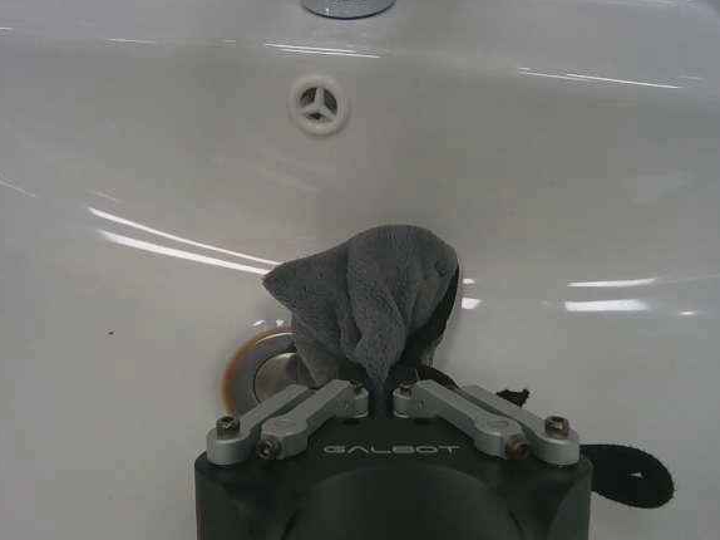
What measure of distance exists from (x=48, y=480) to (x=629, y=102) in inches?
11.68

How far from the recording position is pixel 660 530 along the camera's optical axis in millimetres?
180

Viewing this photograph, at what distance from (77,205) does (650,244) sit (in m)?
0.295

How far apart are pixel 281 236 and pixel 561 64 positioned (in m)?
0.156

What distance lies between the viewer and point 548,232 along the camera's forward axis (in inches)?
8.85

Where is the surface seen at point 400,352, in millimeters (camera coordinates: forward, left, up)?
(183, -15, -31)

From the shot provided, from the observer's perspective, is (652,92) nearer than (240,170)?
Yes

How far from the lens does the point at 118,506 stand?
0.203m

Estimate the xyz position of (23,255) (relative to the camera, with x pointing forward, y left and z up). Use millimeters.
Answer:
(275, 194, 8)

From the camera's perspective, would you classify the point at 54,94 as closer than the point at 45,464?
No

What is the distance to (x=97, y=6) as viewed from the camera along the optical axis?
24.6 cm

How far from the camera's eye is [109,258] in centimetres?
27.3

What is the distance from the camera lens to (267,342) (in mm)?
250

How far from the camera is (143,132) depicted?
247 mm

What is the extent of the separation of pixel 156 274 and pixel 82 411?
0.258ft

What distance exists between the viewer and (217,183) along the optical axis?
25.6 centimetres

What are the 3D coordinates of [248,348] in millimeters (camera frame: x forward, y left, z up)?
(248, 57, -40)

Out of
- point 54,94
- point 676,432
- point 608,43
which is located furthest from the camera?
point 54,94

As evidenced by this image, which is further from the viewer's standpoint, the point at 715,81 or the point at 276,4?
the point at 276,4

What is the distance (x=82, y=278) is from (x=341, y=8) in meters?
0.201

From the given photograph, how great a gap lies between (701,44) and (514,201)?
0.359 ft

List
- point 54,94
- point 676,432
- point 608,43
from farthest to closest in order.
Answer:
point 54,94 → point 608,43 → point 676,432

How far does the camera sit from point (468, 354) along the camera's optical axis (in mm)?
232
